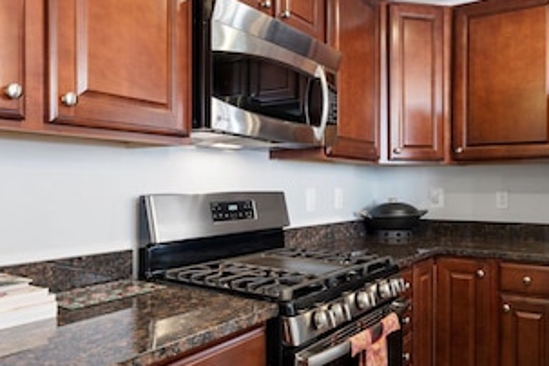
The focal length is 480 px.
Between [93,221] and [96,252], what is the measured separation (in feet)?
0.33

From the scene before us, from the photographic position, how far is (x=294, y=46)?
1.88m

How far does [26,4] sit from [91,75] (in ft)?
0.68

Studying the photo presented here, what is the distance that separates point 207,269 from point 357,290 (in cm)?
55

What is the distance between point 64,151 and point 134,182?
0.28 metres

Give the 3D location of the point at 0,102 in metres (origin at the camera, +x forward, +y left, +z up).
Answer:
(1.15, 0.60, 0.18)

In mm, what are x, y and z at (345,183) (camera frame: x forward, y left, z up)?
(2965, -455, -7)

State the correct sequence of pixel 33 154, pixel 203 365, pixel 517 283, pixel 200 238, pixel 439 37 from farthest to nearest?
1. pixel 439 37
2. pixel 517 283
3. pixel 200 238
4. pixel 33 154
5. pixel 203 365

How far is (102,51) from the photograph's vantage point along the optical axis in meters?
1.33

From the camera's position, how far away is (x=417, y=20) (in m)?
2.75

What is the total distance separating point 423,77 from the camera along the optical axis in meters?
2.74

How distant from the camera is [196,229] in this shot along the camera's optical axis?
190 cm

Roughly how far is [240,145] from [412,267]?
1.02m

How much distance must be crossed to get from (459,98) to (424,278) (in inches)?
42.1

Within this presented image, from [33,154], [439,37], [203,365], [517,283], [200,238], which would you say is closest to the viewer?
[203,365]

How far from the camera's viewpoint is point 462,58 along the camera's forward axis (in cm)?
270

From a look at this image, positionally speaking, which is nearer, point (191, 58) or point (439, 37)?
point (191, 58)

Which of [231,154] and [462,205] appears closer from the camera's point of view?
[231,154]

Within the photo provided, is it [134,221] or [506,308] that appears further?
[506,308]

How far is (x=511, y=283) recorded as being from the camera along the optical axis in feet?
7.47

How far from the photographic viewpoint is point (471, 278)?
2400mm

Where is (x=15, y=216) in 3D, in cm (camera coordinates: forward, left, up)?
(146, 73, -10)

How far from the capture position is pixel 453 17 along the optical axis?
2743mm
